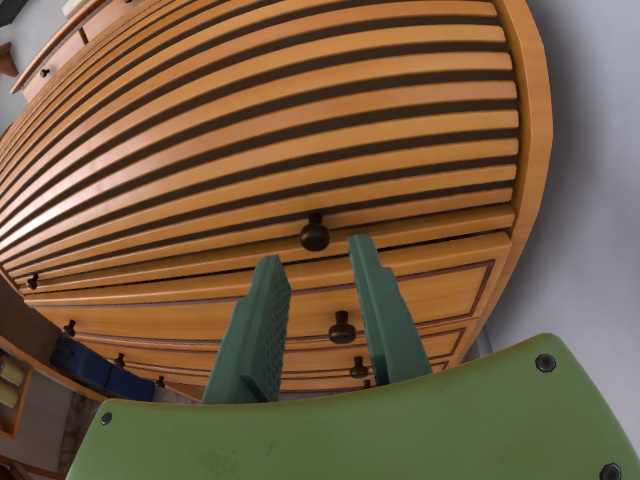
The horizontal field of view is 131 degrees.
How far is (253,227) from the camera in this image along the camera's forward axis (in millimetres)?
181

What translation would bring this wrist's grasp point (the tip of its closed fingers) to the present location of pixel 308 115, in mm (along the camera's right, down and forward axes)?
(-5, -71, -9)

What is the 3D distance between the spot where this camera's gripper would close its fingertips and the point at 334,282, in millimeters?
51

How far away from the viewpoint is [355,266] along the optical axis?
0.342ft

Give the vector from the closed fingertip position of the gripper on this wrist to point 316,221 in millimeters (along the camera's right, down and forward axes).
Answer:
(-1, -17, 20)

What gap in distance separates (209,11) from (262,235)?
155 mm

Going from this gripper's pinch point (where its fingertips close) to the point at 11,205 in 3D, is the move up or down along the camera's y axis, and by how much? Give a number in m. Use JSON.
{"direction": "up", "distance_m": 0.048}

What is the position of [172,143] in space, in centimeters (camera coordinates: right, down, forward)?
(-9.1, -6.0, 15.1)

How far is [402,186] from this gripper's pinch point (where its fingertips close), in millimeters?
62

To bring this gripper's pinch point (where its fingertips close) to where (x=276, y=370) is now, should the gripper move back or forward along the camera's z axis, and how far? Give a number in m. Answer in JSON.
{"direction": "back", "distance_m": 0.057}

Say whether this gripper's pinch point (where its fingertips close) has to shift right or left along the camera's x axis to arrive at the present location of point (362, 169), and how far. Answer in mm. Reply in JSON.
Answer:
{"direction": "right", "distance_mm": 24}

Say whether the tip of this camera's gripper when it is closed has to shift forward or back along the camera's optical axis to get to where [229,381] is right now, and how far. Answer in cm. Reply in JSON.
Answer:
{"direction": "back", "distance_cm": 8.0}

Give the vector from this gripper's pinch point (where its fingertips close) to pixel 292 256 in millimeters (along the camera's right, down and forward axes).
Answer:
(-18, 5, 43)

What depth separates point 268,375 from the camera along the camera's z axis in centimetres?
8.0

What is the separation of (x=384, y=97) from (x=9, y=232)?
46.2 centimetres

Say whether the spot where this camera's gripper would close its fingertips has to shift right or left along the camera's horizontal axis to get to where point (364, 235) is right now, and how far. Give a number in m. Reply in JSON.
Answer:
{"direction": "right", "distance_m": 0.021}

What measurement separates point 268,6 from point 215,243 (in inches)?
6.26

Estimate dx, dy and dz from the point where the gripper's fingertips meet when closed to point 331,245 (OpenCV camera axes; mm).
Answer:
(8, -3, 35)

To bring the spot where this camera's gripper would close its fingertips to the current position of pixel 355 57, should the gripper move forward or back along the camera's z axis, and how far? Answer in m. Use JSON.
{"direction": "back", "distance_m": 0.023}

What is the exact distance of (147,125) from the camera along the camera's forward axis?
0.483ft
